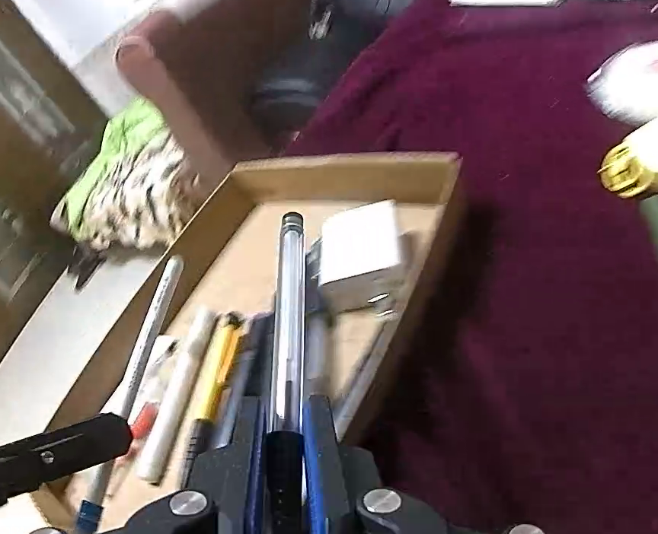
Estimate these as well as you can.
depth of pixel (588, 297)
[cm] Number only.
21.4

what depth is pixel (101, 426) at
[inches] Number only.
6.4

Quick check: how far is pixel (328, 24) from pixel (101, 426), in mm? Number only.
1651

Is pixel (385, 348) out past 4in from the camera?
Yes.

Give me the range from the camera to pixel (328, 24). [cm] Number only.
152.0

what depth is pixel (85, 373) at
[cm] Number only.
29.3

